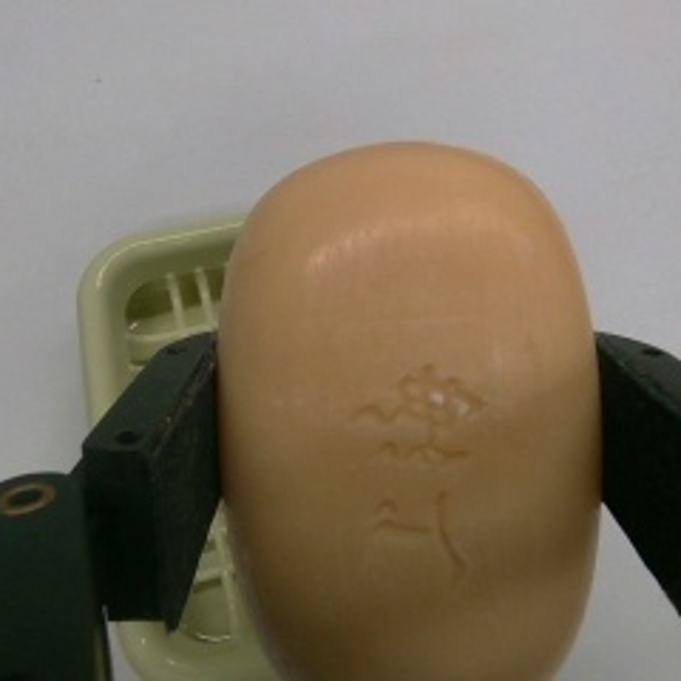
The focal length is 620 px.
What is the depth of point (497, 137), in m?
0.232
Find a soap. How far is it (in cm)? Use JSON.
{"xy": [410, 384], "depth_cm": 7.8}
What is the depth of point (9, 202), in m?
0.213
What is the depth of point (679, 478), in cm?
7.5
